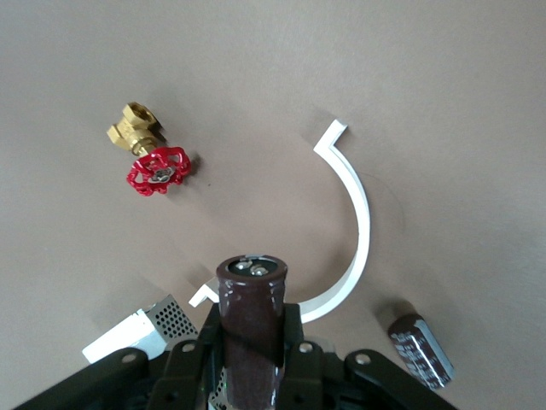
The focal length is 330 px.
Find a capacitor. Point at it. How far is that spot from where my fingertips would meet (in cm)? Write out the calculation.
Where the fingertips would meet: pixel (254, 333), depth: about 16.4 cm
Capacitor: pixel (252, 328), depth: about 13.0 cm
Forward = object depth - fingertip depth = 13.0 - 16.4 = -3.4 cm
Right of the fingertips: about 0.1 cm
Down from the fingertips: about -1.5 cm
Total distance = sqrt(forward^2 + right^2 + down^2) = sqrt((-3.4)^2 + 0.1^2 + (-1.5)^2) = 3.7 cm
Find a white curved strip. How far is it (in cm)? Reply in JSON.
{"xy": [363, 231], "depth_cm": 23.5}
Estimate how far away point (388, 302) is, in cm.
26.5
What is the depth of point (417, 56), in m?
0.222
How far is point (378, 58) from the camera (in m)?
0.229
